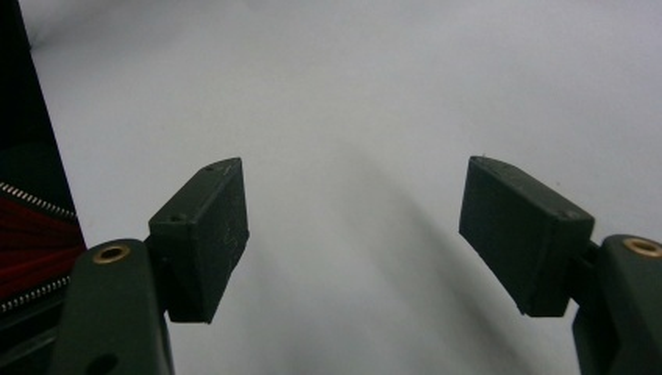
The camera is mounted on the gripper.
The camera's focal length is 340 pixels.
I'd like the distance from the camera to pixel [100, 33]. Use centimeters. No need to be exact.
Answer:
28 centimeters
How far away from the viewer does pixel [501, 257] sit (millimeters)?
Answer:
85 millimeters
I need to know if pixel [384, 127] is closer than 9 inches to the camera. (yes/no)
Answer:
yes
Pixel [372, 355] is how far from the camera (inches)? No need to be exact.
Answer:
5 inches
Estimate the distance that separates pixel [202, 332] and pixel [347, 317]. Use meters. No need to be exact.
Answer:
0.06 meters
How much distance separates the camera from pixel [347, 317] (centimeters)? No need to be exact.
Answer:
13 centimeters
